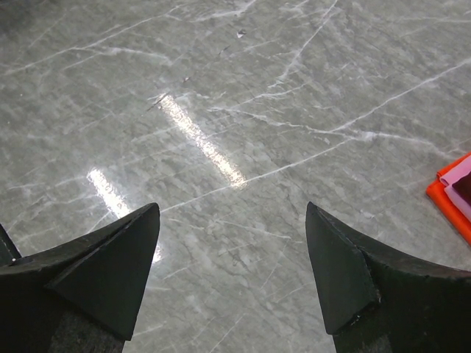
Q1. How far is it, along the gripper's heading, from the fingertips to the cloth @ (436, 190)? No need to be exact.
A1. Approx. 12 cm.

